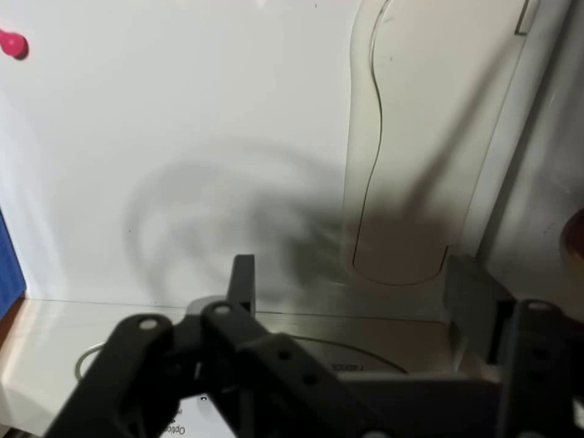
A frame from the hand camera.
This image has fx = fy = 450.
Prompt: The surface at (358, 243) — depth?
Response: 462 millimeters

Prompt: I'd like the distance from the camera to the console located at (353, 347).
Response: 496 millimeters

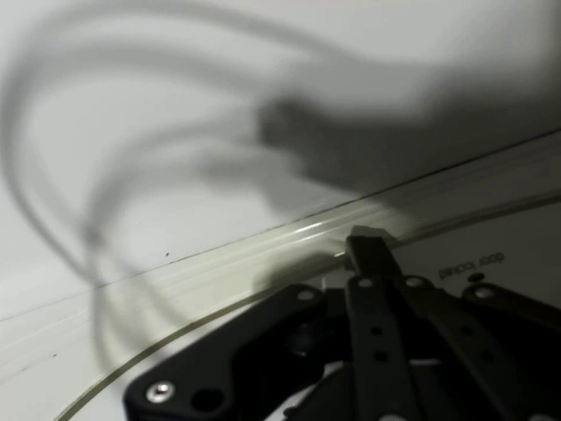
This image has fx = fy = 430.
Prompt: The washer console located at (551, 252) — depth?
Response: 160 millimeters

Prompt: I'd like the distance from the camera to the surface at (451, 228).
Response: 177 millimeters

